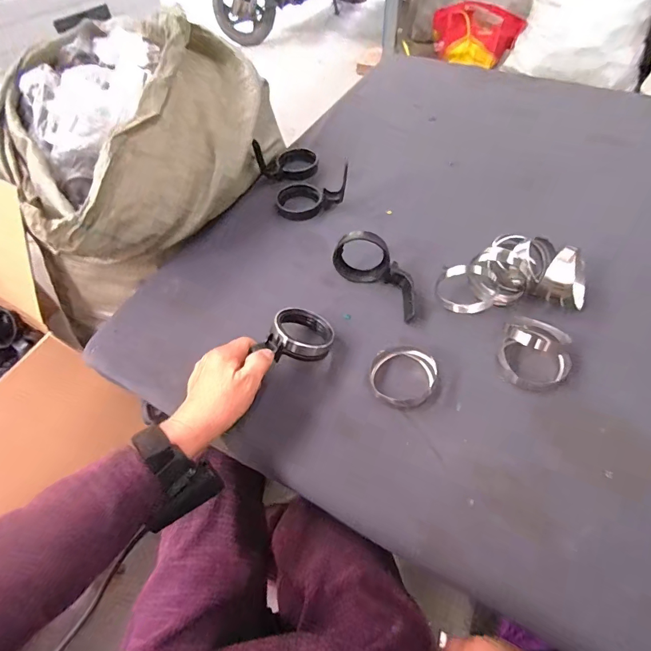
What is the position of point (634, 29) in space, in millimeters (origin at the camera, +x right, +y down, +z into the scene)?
(1208, -1158, 1541)

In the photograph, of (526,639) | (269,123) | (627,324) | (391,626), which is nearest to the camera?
(391,626)

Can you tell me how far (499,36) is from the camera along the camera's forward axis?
6.057ft

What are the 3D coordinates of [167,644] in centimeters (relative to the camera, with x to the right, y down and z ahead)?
(-15.6, 31.6, 39.0)

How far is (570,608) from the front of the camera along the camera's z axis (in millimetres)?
314

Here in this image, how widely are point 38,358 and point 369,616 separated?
1.945ft

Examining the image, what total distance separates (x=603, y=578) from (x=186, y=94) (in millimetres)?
721

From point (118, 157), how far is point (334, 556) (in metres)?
0.488

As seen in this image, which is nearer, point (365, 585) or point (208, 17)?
point (365, 585)

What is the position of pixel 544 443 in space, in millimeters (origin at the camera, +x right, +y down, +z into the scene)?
(217, 117, 390)

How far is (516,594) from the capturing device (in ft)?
1.053

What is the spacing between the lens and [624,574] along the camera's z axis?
31.6 centimetres

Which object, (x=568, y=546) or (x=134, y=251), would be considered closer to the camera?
(x=568, y=546)

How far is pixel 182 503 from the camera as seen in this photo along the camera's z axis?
35.8 centimetres

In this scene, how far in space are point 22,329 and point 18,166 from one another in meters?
0.334

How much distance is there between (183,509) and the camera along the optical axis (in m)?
0.360

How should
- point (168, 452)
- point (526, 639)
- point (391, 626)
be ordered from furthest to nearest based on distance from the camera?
point (526, 639)
point (391, 626)
point (168, 452)

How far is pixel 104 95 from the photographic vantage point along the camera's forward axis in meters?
0.557

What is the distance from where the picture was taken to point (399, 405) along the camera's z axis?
42.0 cm

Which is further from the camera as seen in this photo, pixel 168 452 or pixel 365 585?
pixel 365 585

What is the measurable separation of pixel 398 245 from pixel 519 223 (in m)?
0.189

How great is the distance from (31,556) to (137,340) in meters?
0.280

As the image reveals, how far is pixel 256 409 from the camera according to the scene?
0.415m
